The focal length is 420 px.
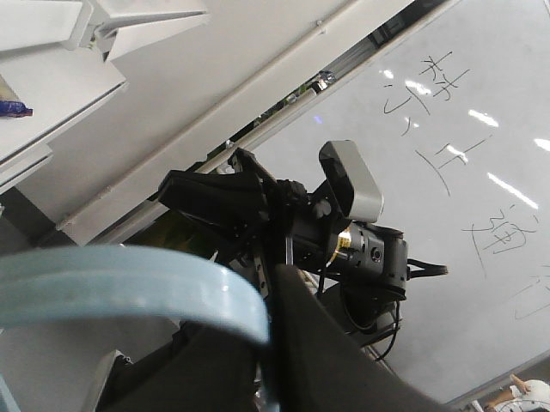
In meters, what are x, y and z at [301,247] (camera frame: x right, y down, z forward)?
(0.029, 0.052, 0.345)

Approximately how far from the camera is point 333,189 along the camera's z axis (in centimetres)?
32.8

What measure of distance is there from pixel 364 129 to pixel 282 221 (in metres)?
0.832

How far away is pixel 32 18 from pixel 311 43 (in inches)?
45.48

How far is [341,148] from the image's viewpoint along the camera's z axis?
0.334 meters

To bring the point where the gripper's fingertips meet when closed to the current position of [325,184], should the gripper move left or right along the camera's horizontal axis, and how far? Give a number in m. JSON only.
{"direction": "right", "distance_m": 0.047}

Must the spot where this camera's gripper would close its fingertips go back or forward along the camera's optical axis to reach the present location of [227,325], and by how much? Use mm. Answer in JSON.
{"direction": "back", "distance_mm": 40}

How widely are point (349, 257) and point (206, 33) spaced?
1101 mm

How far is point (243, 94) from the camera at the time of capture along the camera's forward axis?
1379mm

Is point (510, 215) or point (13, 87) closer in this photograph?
point (13, 87)

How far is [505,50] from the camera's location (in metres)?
1.045

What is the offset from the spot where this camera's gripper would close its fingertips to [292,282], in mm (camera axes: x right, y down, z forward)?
(6, -6, -18)

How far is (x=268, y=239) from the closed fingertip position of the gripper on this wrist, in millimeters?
208

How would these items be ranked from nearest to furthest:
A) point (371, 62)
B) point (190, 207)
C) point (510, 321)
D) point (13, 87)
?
point (190, 207) → point (13, 87) → point (371, 62) → point (510, 321)

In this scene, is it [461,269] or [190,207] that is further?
[461,269]

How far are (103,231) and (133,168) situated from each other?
271mm

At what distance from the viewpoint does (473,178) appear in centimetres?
116.1

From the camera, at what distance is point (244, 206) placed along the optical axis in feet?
1.060

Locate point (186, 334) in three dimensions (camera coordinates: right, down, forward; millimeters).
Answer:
(-87, 165, 466)

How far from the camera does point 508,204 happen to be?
3.910 feet

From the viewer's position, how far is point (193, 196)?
320 mm

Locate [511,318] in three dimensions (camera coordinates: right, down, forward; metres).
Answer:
(0.766, 0.419, 1.328)

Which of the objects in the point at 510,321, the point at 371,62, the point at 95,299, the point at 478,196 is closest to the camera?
the point at 95,299

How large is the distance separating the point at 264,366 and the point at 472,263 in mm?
1323

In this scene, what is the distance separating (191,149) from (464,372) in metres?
1.174

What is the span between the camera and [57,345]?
1370 millimetres
